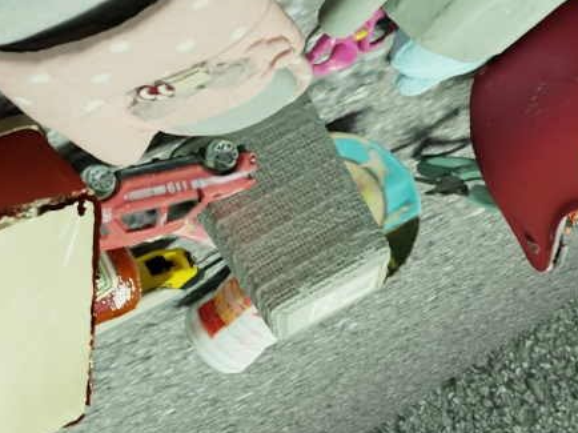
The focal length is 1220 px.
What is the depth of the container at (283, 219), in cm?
72.3
